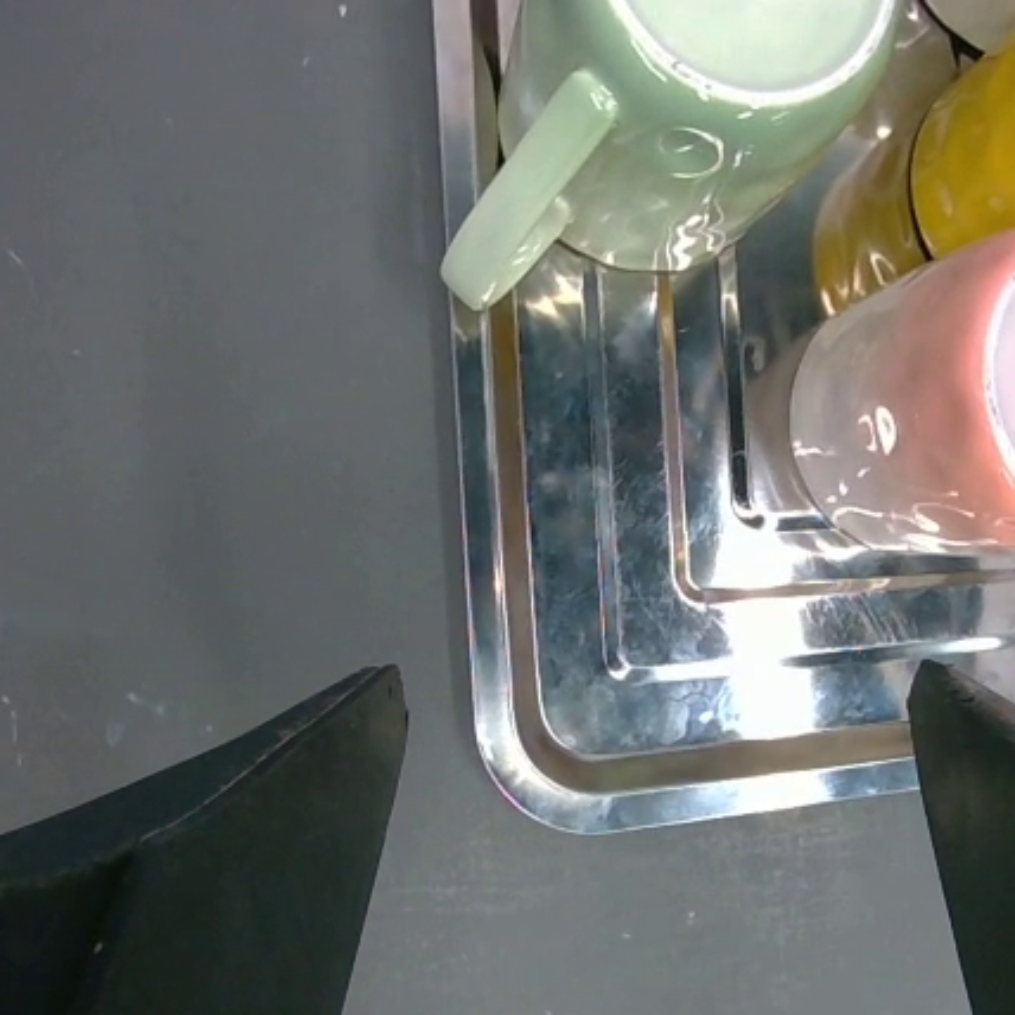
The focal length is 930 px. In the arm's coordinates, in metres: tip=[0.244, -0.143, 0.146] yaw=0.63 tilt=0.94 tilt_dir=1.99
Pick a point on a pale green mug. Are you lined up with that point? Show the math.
Pale green mug: pixel (684, 107)
Where the gripper would land, going straight down: (538, 651)
Gap right in the picture ≈ 0.017 m
Gap up in the picture ≈ 0.119 m
Picture right, in the arm's axes = (cos(yaw), sin(yaw)) = (cos(0.63), sin(0.63)) = (0.808, 0.589)
Picture up, in the arm's axes = (-sin(yaw), cos(yaw)) = (-0.589, 0.808)
Move = gap right × picture right + gap up × picture up = 0.017 × (0.808, 0.589) + 0.119 × (-0.589, 0.808) = (-0.056, 0.106) m
Target = tip + move = (0.244, -0.143) + (-0.056, 0.106) = (0.188, -0.037) m
Distance to move = √((-0.056)² + 0.106²) = 0.120 m
Lined up (within 0.02 m)? 0.120 ≥ 0.02, so no
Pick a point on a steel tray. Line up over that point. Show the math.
Steel tray: pixel (591, 795)
Where the gripper would land, going straight down: (538, 651)
Gap right in the picture ≈ 0.014 m
Gap up in the picture ≈ -0.041 m
Picture right, in the arm's axes = (cos(yaw), sin(yaw)) = (cos(0.63), sin(0.63)) = (0.808, 0.589)
Picture up, in the arm's axes = (-sin(yaw), cos(yaw)) = (-0.589, 0.808)
Move = gap right × picture right + gap up × picture up = 0.014 × (0.808, 0.589) + (-0.041) × (-0.589, 0.808) = (0.035, -0.025) m
Target = tip + move = (0.244, -0.143) + (0.035, -0.025) = (0.279, -0.168) m
Distance to move = √(0.035² + (-0.025)²) = 0.043 m
Lined up already (within 0.02 m)? 0.043 ≥ 0.02, so no
